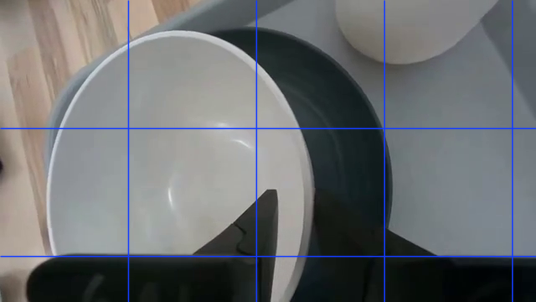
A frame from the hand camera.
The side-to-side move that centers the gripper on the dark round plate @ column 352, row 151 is 3.9cm right.
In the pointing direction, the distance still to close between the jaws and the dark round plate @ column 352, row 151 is 5.8cm.
